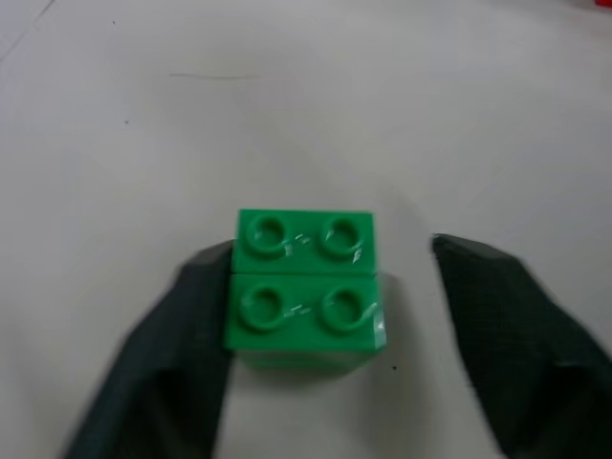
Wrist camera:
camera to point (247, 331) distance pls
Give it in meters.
Seen from the camera, point (247, 331) lies at a depth of 0.081 meters.
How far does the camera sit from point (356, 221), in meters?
Point (356, 221) lies at roughly 0.092 meters from the camera.
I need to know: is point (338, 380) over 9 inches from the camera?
No.
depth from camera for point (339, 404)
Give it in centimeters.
The estimated depth of point (339, 404) from the camera is 10.2 centimeters.
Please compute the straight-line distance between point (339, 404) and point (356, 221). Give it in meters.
In the real scene, point (339, 404) and point (356, 221) are separated by 0.051 meters, point to point.
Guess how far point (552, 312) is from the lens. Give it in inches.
Point (552, 312) appears at a camera distance of 2.6 inches.
